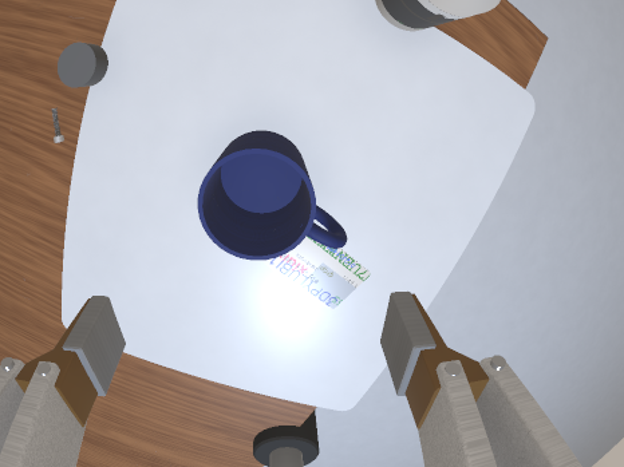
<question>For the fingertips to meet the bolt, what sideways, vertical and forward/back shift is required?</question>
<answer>Left 17.4 cm, up 4.5 cm, forward 18.0 cm.</answer>
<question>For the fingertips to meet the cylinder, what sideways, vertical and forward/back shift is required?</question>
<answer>Left 13.3 cm, up 9.3 cm, forward 16.6 cm.</answer>
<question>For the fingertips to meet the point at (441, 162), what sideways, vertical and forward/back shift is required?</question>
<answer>Right 15.1 cm, up 0.7 cm, forward 17.9 cm.</answer>
